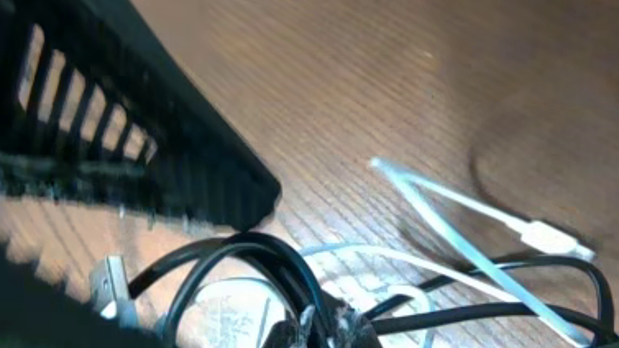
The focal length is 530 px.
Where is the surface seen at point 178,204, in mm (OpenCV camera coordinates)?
(-26, 6, 107)

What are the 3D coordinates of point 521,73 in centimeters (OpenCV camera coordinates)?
(8.8, -4.2, 22.2)

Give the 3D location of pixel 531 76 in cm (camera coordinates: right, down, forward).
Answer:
(9.1, -4.0, 22.0)

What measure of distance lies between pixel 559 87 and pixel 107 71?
0.603ft

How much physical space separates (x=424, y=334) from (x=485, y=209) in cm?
5.9

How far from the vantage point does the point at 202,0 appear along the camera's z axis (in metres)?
0.310

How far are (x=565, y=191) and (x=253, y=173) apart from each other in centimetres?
15.3

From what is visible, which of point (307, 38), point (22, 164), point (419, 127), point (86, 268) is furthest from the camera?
point (86, 268)

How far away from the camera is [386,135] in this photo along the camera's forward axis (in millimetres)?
246

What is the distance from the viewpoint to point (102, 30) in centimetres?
8.6

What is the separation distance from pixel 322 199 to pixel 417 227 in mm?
49

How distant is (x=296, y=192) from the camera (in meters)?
0.263

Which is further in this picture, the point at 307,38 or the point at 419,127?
the point at 307,38

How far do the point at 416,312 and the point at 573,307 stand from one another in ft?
0.201

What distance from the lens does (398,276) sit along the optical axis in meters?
0.233

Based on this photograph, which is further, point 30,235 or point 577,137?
point 30,235

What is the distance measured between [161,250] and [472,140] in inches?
6.99

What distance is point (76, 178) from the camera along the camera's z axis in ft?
0.357

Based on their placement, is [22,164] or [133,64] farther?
[22,164]

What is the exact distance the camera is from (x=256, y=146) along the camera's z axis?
10.94 inches

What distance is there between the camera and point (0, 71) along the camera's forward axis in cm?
9.5

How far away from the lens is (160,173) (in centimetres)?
10.3

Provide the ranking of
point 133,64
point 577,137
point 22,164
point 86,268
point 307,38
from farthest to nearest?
point 86,268, point 307,38, point 577,137, point 22,164, point 133,64
